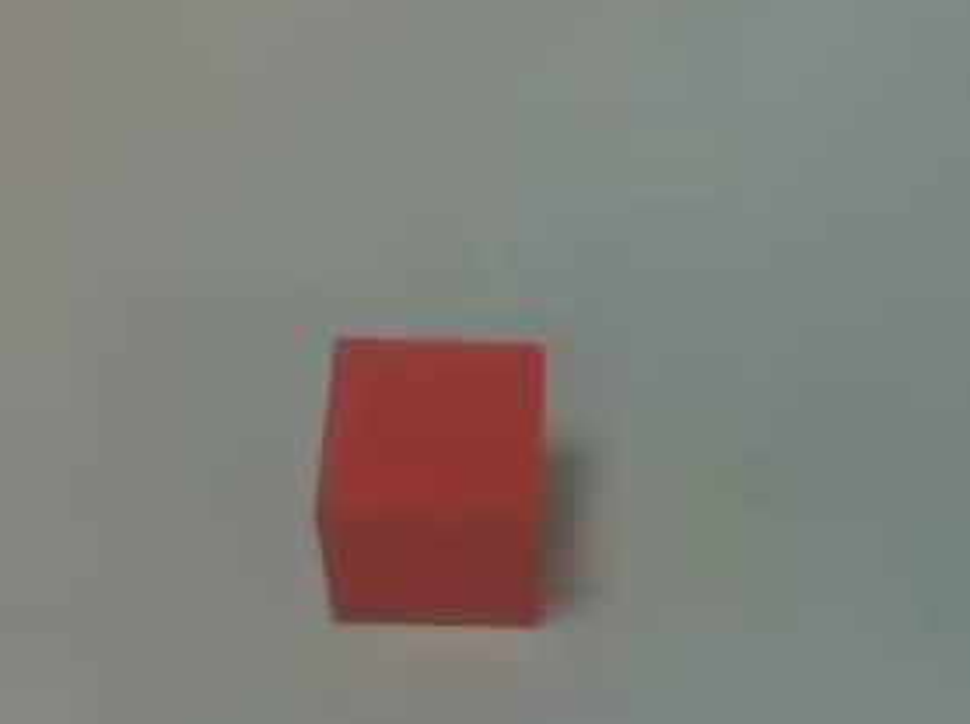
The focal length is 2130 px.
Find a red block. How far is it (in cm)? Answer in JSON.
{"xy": [428, 501], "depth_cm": 38.3}
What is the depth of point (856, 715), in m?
0.407
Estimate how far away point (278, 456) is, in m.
0.435
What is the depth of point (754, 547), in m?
0.430
